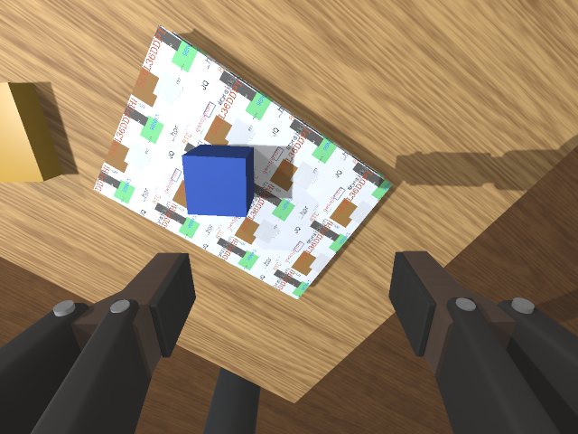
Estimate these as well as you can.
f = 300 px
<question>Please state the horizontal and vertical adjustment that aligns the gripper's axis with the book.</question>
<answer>Left 3 mm / up 2 mm</answer>
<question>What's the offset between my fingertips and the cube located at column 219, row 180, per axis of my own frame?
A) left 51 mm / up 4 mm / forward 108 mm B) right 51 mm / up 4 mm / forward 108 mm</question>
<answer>A)</answer>
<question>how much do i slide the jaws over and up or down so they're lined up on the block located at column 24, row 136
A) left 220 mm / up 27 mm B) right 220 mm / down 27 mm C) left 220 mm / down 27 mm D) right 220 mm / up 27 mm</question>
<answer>A)</answer>
